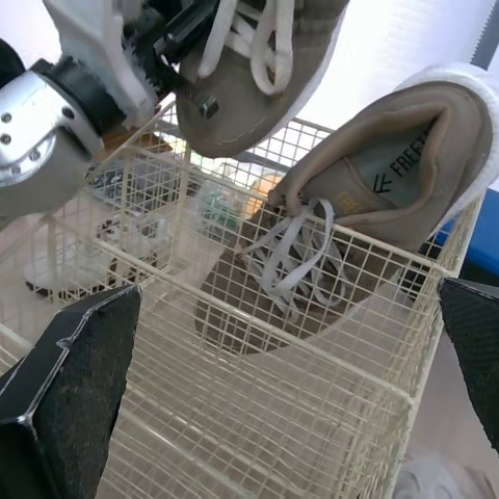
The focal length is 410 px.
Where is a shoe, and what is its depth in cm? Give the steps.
Pixel: (390, 177)
Opposite edges: (314, 148), (407, 249)
Span in pixels = √((407 − 314)² + (249 − 148)²) = 137 px
Actual span ≈ 7.9 cm
Depth = focal length × actual span ÷ span in pixels = 410 × 7.9 ÷ 137 = 23.6 cm
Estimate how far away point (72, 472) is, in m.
0.064
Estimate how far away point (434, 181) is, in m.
0.210
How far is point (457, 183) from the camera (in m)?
0.209
